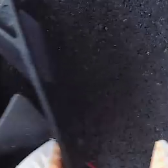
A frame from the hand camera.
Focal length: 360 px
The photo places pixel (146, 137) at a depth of 128 millimetres.
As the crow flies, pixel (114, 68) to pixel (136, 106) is 16 millimetres.
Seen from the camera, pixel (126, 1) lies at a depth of 110 millimetres.
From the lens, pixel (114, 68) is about 118 millimetres away.
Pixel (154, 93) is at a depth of 121 millimetres.
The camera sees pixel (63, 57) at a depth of 117 millimetres.
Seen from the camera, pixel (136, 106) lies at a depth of 123 millimetres.
